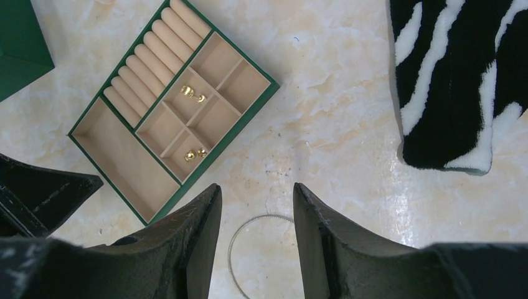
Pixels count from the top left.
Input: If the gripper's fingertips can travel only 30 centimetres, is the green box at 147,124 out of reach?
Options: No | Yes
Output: No
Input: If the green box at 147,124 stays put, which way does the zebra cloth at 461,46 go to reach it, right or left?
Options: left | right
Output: left
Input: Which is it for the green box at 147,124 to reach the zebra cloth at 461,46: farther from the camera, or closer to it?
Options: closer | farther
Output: closer
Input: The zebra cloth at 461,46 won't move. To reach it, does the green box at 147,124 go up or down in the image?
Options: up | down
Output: up
